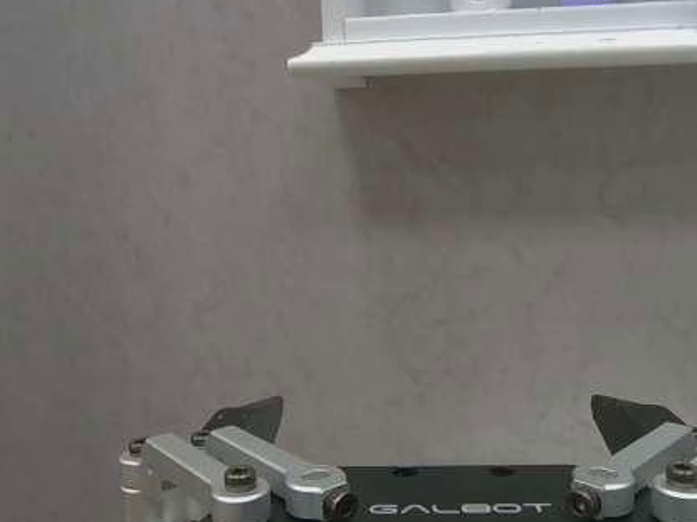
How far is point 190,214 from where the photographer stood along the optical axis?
2.160 ft

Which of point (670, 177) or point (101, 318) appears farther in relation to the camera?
point (101, 318)

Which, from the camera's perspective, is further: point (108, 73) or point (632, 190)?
point (108, 73)

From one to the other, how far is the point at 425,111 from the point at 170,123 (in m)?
0.246

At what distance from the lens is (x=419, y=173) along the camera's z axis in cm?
59.9

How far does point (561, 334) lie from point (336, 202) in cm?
24.2

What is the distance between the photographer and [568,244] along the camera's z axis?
57.8 cm

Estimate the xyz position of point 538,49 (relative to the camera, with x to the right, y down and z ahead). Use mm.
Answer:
(130, -145, 440)

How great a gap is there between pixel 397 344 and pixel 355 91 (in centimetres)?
24.0

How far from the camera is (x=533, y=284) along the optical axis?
0.591 meters

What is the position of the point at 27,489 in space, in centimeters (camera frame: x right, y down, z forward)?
(-35.4, 25.3, 75.9)

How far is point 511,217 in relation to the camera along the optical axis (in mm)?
586

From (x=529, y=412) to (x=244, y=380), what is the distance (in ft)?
0.931

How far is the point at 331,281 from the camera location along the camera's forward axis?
2.089 ft

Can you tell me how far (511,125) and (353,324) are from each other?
0.781 ft

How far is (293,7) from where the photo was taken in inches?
23.65

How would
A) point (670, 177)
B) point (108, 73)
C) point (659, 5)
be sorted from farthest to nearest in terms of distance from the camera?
1. point (108, 73)
2. point (670, 177)
3. point (659, 5)

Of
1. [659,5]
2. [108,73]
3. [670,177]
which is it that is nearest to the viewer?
[659,5]

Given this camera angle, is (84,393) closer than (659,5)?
No

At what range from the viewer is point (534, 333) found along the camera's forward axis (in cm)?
59.9

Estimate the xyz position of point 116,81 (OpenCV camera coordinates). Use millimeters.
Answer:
(-222, -173, 652)

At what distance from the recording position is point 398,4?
0.579 m

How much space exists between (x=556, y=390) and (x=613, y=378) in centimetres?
5.3
